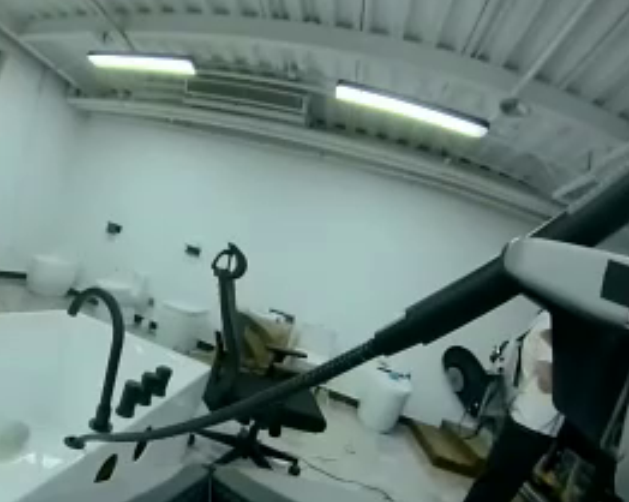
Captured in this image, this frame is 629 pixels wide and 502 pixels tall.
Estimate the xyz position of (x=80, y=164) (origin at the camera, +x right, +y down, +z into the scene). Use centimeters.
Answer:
(-306.6, -125.9, 417.3)

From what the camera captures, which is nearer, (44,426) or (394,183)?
(44,426)

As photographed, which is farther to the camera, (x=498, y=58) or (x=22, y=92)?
(x=22, y=92)

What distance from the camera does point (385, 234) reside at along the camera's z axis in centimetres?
401.5

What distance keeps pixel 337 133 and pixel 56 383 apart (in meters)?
3.665

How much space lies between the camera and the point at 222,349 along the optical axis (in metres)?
1.677

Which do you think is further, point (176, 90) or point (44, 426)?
point (176, 90)

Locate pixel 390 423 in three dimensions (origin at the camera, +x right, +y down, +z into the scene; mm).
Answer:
(764, 1586, 3257)

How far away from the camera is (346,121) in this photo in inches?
159.08

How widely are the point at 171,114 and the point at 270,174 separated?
1.330 m

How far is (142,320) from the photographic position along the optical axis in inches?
151.88

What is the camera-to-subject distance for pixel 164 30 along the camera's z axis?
8.723 feet

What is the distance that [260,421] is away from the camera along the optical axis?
1.547 m

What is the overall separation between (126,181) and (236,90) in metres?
1.862

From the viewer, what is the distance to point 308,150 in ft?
13.450

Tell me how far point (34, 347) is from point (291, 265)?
3015 millimetres

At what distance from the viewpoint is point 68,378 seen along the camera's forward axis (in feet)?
4.047

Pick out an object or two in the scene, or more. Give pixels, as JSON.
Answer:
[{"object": "hose", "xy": [358, 361]}]
